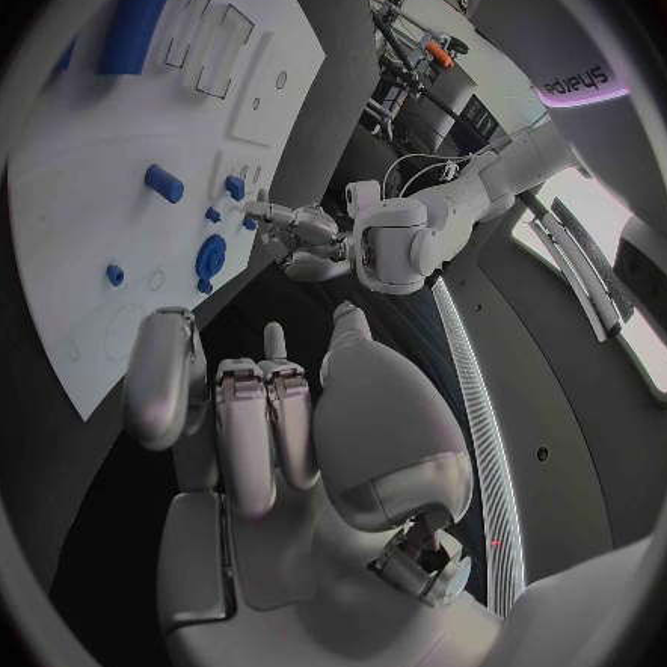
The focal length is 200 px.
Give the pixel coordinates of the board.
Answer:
(79, 175)

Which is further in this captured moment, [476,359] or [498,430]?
[476,359]

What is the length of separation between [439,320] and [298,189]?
2709 millimetres

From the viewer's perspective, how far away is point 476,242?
9.133 feet

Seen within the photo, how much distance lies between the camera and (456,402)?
1624 millimetres

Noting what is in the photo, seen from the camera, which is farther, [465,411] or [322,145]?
[465,411]

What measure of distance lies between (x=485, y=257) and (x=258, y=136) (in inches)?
130.66

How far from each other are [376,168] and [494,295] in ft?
6.513

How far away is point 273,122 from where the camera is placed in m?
0.223

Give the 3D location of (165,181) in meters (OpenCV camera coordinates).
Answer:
(-0.122, -0.090, 0.102)

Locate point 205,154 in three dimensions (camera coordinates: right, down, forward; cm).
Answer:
(-13.3, -15.2, 15.7)

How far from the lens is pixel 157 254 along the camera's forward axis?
0.155m

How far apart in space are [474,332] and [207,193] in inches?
107.26

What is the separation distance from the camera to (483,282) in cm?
232.7

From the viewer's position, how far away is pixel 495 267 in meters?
2.196

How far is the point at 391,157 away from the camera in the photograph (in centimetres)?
121.2

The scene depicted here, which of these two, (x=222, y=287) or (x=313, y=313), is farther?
(x=313, y=313)

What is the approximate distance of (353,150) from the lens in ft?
3.902
